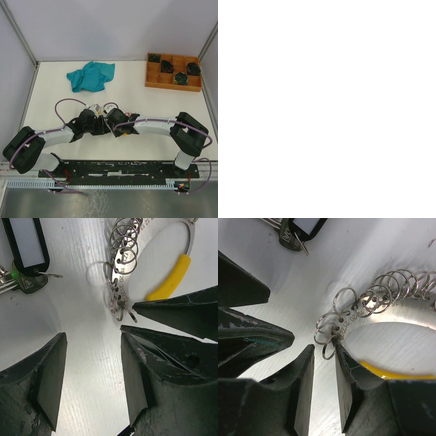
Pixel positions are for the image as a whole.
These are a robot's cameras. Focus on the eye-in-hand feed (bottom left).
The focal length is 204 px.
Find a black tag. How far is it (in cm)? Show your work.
Position in the image: (25, 238)
Endpoints: (8, 239), (41, 229)
Size in the image = √((41 − 8)² + (239 − 229)²) = 34 px
Actual size ≈ 2.1 cm
Distance from the camera = focal length × actual size / size in the image = 204 × 2.1 / 34 = 12.6 cm
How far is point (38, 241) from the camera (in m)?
0.13
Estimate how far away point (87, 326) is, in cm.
16.9
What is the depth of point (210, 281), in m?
0.28
